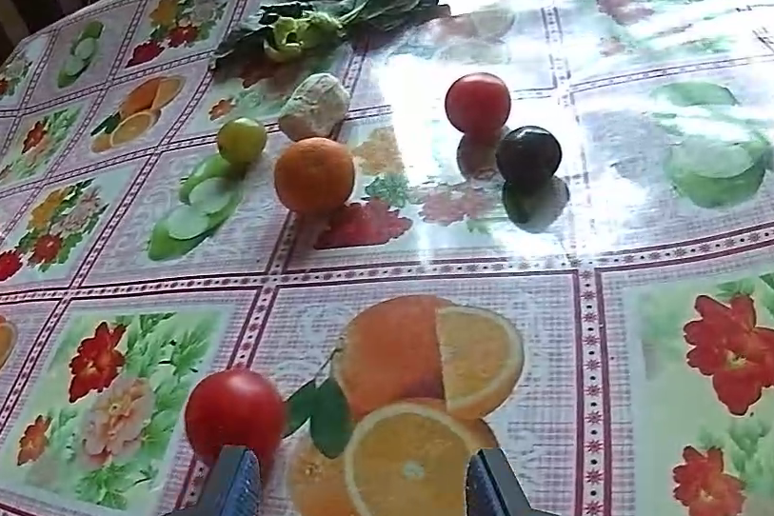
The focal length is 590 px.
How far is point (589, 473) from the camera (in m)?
0.15
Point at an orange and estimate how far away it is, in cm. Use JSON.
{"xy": [406, 456], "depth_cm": 17.1}
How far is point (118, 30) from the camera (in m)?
0.50
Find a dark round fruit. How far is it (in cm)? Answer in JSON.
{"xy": [528, 155], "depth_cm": 22.1}
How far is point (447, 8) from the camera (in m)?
0.35
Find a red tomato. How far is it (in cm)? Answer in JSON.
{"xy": [232, 409], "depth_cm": 16.9}
